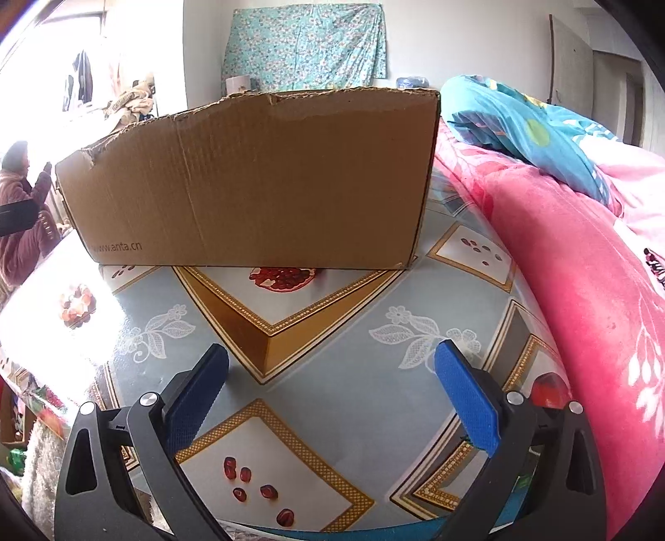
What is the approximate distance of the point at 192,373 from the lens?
82 millimetres

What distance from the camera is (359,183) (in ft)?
0.420

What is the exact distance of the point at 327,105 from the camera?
0.329 feet

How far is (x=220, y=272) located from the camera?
0.168 m

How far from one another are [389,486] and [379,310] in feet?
0.309

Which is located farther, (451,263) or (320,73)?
(320,73)

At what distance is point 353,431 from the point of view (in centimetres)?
9.1

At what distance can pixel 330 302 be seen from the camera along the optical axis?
0.148 meters

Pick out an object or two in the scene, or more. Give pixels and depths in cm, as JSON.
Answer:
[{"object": "tablecloth", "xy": [333, 354], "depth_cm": 12.1}]

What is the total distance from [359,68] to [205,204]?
2138 millimetres

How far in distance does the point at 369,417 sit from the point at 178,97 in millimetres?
2031

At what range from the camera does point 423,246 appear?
18.4 cm

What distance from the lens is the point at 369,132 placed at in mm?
109

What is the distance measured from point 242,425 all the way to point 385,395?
6.4 centimetres

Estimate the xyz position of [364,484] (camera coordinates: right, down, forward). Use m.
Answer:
(0.014, 0.080, 0.073)

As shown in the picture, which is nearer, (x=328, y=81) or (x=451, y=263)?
(x=451, y=263)

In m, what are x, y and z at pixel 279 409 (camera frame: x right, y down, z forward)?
(-0.021, 0.058, 0.099)
